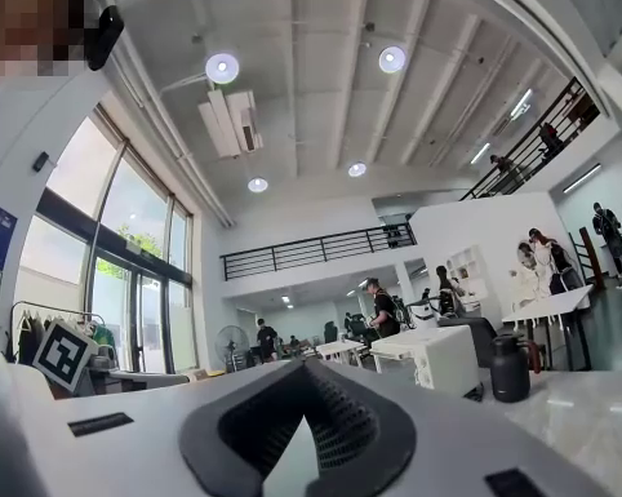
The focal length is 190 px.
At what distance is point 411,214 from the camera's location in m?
6.26

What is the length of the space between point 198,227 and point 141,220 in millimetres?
1646

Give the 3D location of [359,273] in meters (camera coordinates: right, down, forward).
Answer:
(1.349, 0.675, 5.298)

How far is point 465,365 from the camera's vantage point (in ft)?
1.73

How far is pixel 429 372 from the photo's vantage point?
50.6 cm

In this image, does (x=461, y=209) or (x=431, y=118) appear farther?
(x=431, y=118)

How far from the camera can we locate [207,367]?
323.9 centimetres

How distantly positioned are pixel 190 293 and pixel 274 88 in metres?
4.91

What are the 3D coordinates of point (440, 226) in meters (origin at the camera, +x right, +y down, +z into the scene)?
(3.268, -0.594, 4.421)

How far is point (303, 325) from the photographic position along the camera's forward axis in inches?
326.68

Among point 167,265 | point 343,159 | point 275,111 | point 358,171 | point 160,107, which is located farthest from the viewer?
point 343,159

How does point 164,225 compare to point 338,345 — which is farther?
point 164,225

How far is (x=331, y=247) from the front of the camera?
561.7cm

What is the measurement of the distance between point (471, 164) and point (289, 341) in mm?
10975

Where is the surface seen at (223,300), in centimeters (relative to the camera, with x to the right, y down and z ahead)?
(-239.8, 140.0, 495.4)

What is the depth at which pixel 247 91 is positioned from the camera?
292.7 centimetres

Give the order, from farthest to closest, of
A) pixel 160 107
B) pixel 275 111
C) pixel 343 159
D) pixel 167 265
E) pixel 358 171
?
pixel 343 159 > pixel 358 171 > pixel 275 111 > pixel 167 265 > pixel 160 107

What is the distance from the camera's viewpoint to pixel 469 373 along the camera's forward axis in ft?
1.70

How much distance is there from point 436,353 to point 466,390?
0.728 ft

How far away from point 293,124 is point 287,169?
1626mm

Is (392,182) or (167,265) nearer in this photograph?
(167,265)

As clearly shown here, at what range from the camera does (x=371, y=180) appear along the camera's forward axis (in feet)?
21.35

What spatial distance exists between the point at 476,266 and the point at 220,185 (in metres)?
7.11
